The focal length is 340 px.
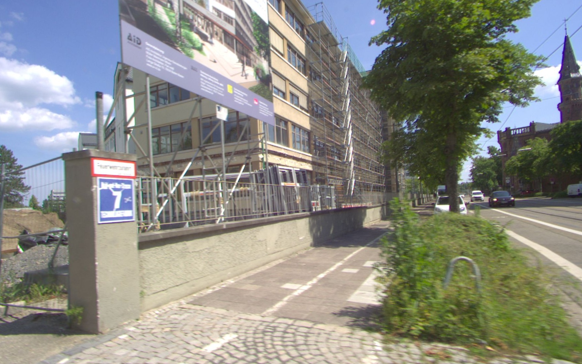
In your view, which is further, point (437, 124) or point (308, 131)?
point (308, 131)

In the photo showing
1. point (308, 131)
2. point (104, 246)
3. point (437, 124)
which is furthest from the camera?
point (308, 131)

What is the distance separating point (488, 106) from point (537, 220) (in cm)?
859

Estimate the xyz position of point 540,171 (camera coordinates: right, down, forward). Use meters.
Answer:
(44.73, -1.72, 62.17)

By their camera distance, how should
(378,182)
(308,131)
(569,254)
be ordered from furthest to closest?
(378,182) > (308,131) > (569,254)

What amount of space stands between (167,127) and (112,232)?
29464 mm

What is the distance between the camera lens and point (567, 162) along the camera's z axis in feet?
159

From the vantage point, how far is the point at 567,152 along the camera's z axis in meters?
51.8

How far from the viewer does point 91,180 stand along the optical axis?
363cm

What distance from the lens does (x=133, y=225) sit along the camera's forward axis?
161 inches

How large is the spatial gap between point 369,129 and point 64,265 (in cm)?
5984

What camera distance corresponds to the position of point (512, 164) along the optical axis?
239 feet

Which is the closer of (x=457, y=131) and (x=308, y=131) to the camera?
(x=457, y=131)

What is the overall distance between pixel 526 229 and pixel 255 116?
39.9 ft

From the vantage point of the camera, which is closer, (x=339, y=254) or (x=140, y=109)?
(x=140, y=109)

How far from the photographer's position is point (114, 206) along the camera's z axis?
12.5 ft

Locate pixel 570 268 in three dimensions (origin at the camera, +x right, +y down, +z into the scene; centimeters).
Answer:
(529, 158, 652)

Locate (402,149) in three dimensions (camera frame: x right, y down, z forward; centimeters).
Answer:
(918, -260, 2842)

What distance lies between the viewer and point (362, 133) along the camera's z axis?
183 ft

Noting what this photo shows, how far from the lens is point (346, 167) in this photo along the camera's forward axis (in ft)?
156

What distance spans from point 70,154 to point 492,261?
6.39 m

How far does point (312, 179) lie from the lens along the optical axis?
36.8 m

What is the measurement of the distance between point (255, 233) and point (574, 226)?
13.5 m
